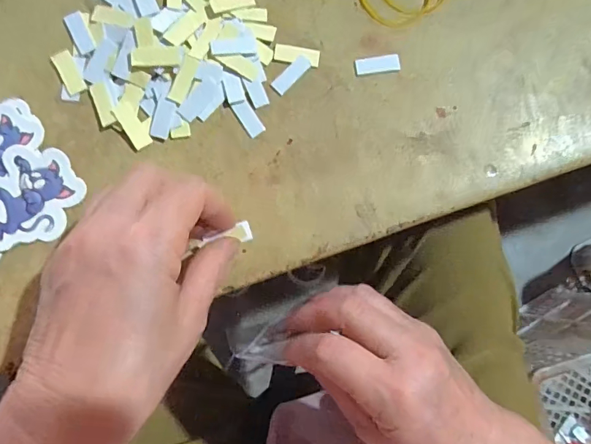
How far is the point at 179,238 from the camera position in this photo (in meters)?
0.193

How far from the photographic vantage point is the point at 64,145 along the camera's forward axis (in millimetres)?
258

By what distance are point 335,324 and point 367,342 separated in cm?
2.0

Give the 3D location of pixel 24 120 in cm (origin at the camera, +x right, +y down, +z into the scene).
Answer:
(-15.9, -6.0, 25.2)

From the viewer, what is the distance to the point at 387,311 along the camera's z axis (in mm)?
244

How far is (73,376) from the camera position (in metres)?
0.167

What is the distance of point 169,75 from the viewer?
26.1cm

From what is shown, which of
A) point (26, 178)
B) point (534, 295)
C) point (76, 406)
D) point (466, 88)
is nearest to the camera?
point (76, 406)

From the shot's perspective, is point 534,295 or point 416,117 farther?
point 534,295

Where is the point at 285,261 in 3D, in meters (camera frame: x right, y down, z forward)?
(-0.006, 0.024, 0.257)

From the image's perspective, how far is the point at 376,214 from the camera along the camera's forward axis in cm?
26.3

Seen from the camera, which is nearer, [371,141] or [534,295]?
[371,141]

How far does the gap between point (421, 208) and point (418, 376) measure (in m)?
0.100

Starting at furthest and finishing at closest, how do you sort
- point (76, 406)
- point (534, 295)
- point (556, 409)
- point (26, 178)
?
1. point (534, 295)
2. point (556, 409)
3. point (26, 178)
4. point (76, 406)

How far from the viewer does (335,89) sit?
0.272 m

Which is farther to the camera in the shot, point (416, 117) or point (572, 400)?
point (572, 400)

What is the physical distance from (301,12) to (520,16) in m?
0.145

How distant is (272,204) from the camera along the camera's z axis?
26.2 cm

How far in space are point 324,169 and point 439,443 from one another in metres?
0.163

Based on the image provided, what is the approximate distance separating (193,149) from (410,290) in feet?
0.792

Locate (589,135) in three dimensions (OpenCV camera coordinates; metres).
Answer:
(0.186, -0.055, 0.271)

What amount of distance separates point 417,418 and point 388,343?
0.038 m

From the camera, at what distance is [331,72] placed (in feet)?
0.895
